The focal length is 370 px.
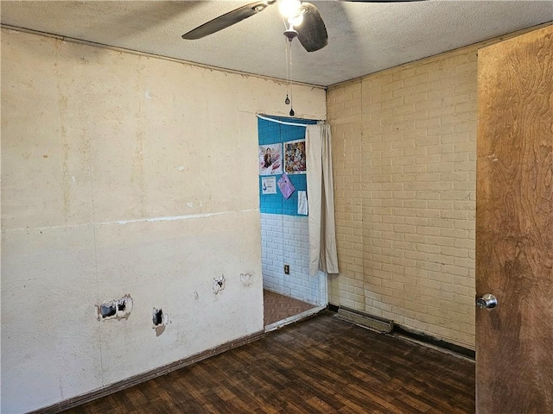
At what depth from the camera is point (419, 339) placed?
3338 millimetres

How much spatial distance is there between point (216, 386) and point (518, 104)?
255 cm

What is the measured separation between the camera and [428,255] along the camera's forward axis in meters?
3.22

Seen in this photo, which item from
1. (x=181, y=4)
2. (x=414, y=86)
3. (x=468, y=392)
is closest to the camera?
(x=181, y=4)

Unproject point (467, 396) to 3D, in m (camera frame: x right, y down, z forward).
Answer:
(1.28, 1.27, 2.48)

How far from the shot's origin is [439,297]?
10.4 feet

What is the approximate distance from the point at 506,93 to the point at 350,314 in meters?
2.79

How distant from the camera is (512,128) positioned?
1.60 metres

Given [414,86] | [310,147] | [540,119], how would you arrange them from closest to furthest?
[540,119] < [414,86] < [310,147]

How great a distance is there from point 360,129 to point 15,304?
3.14 metres

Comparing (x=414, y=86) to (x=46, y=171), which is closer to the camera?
(x=46, y=171)

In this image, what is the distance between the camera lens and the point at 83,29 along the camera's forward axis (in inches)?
91.8

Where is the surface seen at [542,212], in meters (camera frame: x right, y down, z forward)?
(1.10, 0.02, 1.53)

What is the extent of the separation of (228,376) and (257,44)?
249cm

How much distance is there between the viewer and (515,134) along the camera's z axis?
1591 mm

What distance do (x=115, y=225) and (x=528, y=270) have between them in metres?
2.50

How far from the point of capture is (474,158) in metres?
2.84

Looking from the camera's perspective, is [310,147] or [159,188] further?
[310,147]

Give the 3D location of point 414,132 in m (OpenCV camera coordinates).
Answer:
(1.21, -0.66, 3.24)

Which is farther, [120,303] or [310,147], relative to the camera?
[310,147]

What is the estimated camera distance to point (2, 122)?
2.24 m

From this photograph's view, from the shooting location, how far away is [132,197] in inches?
108

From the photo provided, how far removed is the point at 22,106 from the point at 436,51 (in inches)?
118
